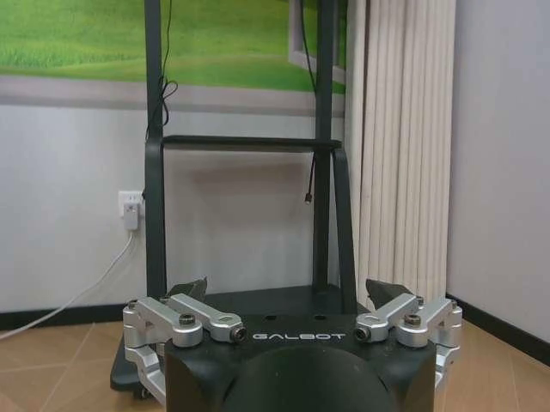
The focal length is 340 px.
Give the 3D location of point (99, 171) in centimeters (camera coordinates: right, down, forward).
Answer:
(-54.3, -12.1, 105.9)

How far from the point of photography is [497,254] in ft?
3.443

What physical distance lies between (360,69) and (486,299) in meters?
0.859

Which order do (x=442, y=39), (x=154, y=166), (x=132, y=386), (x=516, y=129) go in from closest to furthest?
1. (x=132, y=386)
2. (x=154, y=166)
3. (x=516, y=129)
4. (x=442, y=39)

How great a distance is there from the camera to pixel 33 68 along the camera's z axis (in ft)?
3.224

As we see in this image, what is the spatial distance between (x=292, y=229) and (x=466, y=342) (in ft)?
2.112

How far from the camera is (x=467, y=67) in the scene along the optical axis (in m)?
1.115

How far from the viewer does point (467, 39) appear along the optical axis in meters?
1.105

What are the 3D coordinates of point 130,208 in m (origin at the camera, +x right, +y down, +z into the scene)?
(-0.450, -0.004, 1.072)

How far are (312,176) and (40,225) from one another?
2.862ft

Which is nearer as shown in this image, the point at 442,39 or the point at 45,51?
the point at 45,51

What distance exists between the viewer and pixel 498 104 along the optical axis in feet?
3.343

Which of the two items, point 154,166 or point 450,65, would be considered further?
point 450,65

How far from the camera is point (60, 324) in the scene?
107.6cm

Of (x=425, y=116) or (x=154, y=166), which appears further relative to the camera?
(x=425, y=116)

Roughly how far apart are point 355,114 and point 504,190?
507 millimetres

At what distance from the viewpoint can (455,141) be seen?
1179mm

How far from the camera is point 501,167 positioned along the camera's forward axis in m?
1.021

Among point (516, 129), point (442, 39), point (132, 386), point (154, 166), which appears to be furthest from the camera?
point (442, 39)

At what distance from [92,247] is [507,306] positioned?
1.317 metres

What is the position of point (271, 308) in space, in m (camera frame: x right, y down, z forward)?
(0.003, 0.304, 1.027)

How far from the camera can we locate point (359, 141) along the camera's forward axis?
43.20 inches

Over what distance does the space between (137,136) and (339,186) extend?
65.2cm
